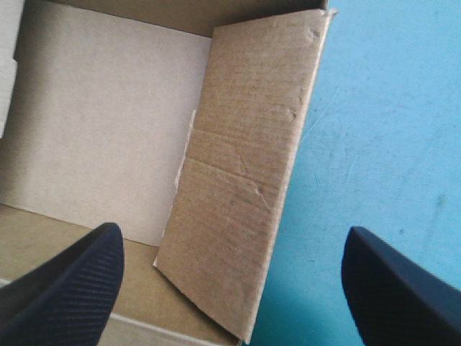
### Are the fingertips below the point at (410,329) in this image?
no

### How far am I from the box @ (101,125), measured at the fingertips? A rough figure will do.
about 21 cm

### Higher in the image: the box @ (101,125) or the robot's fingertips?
the box @ (101,125)

